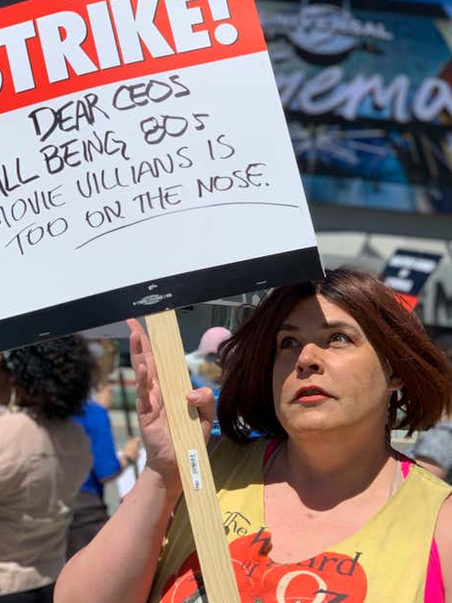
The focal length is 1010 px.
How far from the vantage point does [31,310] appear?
1.82 metres

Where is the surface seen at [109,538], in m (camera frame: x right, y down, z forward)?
(-0.21, 0.42, 1.78)

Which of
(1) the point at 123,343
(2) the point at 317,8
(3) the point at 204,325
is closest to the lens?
(3) the point at 204,325

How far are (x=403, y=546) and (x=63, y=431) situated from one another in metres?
2.05

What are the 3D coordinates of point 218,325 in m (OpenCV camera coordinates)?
(-0.02, 0.05, 2.22)

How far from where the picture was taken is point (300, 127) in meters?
28.0

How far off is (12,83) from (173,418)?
27.3 inches

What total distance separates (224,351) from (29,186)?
55 centimetres

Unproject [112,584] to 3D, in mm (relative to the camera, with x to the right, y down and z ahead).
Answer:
(-198, 493, 1759)

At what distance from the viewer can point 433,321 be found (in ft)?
89.3

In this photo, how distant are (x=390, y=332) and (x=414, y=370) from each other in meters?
0.10

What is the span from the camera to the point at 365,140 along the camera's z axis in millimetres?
28256

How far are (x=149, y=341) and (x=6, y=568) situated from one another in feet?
6.07

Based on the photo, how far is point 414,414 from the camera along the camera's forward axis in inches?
80.6

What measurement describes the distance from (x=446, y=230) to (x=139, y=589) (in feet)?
92.6

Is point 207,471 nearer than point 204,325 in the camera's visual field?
Yes

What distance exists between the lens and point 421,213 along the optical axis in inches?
1129

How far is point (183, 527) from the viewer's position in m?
1.87

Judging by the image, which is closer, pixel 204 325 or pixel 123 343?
pixel 204 325

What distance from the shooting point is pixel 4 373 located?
3570mm

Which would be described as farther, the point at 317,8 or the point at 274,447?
the point at 317,8

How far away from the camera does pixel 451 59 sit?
94.2 feet

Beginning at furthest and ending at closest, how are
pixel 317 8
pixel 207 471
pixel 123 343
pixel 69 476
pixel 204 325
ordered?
pixel 317 8 → pixel 69 476 → pixel 123 343 → pixel 204 325 → pixel 207 471
